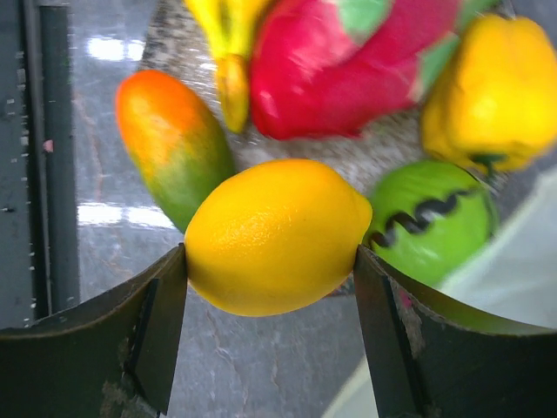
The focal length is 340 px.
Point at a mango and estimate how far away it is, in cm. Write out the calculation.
Location: (174, 144)
Edge pixels: (136, 166), (215, 118)
Apparent size = √((215 - 136)² + (166 - 118)²) = 92 px
Real size ≈ 5.5 cm
Distance = focal length × real size / apparent size = 340 × 5.5 / 92 = 20.3 cm
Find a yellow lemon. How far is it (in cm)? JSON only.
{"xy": [277, 234], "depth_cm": 12.8}
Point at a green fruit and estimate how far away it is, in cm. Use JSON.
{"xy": [431, 218], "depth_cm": 18.7}
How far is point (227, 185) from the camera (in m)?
0.143
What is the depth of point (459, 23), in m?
0.188
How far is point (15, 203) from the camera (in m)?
0.263
